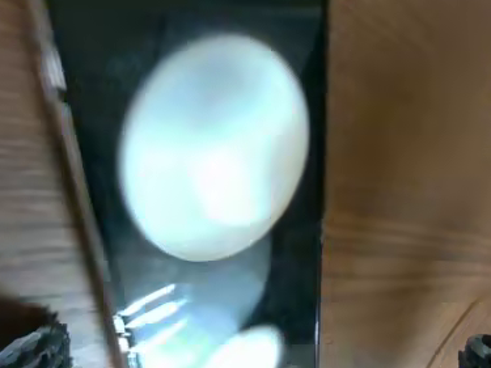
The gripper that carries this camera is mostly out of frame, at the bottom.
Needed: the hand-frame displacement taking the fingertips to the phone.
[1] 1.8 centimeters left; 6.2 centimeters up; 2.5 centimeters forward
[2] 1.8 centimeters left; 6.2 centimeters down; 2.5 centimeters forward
1
